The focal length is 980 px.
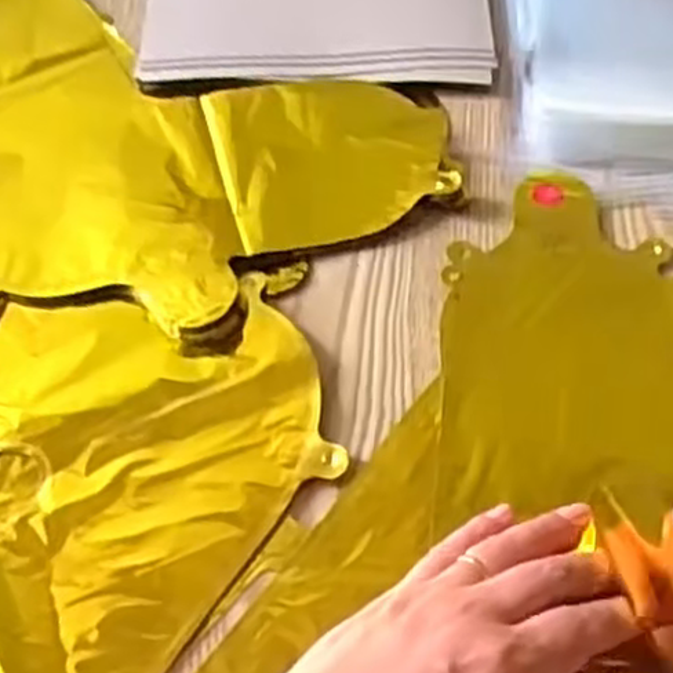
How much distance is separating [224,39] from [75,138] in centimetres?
10.7

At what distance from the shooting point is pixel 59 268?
1.607 feet

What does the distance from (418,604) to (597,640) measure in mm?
64

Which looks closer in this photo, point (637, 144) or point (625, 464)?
point (625, 464)

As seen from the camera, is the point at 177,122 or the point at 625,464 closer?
the point at 625,464

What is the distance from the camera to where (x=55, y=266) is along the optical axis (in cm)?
49.0

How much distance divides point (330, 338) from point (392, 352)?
3.0 cm

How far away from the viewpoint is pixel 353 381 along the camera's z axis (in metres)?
0.45

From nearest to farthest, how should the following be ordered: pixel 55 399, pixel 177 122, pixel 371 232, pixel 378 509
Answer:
1. pixel 378 509
2. pixel 55 399
3. pixel 371 232
4. pixel 177 122

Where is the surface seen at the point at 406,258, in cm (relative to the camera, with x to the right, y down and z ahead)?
(3.5, -3.7, 49.1)

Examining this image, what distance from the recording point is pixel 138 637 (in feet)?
1.23

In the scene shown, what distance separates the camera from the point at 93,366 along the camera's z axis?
456 mm

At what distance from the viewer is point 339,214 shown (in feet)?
1.64

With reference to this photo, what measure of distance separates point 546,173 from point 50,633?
32.7 cm

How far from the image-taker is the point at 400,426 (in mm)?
431

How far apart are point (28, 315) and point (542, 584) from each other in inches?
10.89

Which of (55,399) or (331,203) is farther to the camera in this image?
(331,203)

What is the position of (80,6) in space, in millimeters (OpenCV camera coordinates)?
(-153, -195, 623)

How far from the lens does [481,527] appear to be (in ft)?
1.27

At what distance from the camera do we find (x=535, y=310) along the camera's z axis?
463 millimetres

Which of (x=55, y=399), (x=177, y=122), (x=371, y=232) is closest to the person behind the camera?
(x=55, y=399)

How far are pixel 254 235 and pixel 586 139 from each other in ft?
0.58
